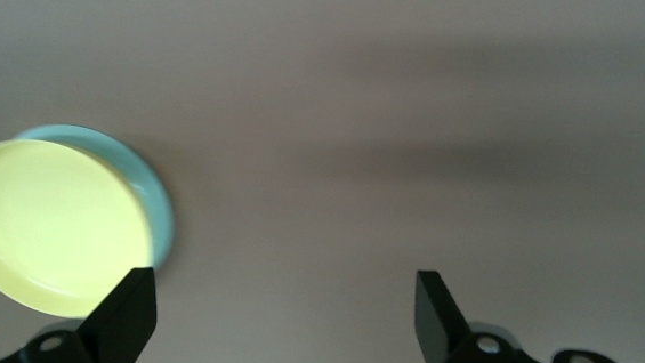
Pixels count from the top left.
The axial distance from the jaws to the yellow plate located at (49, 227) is 25 cm.
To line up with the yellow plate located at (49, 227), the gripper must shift left.
